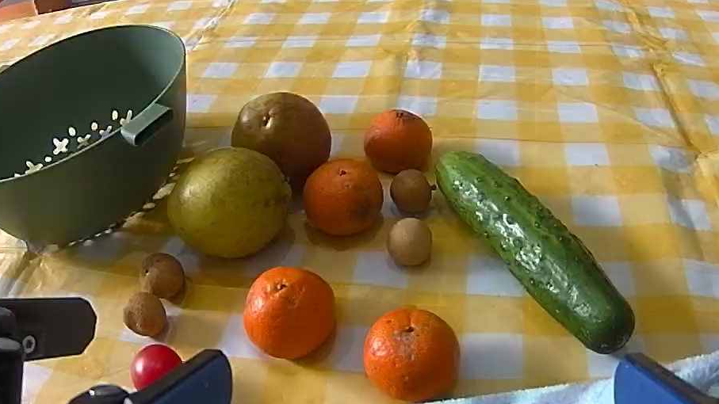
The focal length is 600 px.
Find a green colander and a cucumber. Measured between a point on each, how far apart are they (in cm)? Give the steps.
Green colander: at (92, 109), depth ≈ 44.0 cm
Cucumber: at (541, 252), depth ≈ 29.3 cm
Gap in the image plane ≈ 35.4 cm
Depth gap = 44.0 − 29.3 = 14.7 cm
Total distance = √(gap in the image plane² + depth gap²) = √(35.4² + 14.7²) = 38.3 cm
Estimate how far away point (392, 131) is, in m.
0.377
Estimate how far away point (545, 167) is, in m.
0.395
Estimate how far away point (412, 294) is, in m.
0.319
